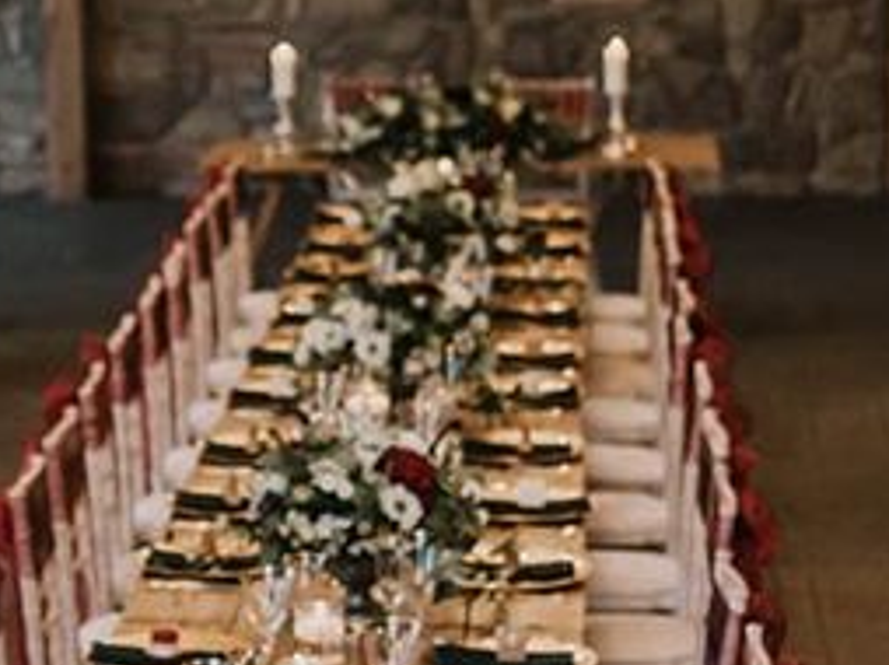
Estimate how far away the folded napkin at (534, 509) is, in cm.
855.5
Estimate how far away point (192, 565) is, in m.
7.992
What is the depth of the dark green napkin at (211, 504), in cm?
858.6
